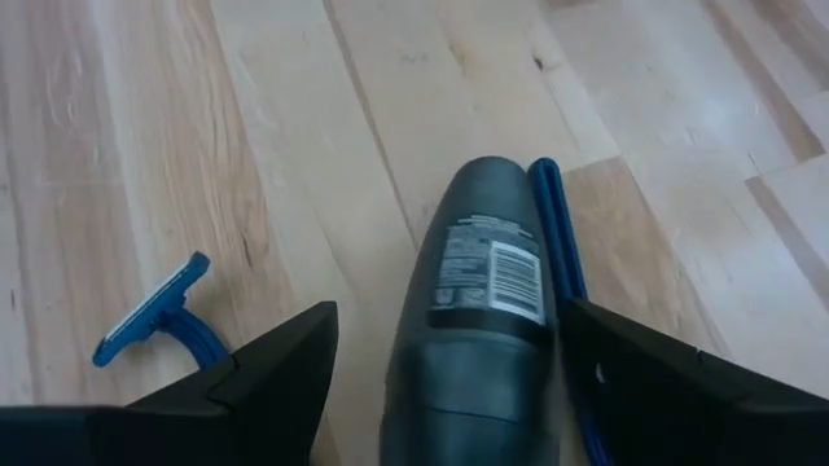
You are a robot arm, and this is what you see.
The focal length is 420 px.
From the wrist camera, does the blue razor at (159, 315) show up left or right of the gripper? left
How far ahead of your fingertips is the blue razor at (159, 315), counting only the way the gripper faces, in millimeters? 8
